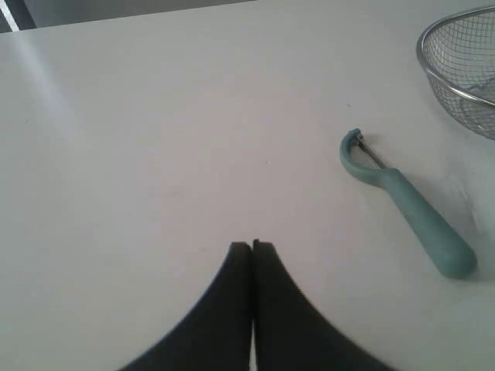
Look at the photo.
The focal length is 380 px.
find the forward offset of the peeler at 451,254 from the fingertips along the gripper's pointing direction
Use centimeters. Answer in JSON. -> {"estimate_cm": 10.8}
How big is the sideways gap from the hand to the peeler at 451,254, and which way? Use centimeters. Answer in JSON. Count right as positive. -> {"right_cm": 12.8}
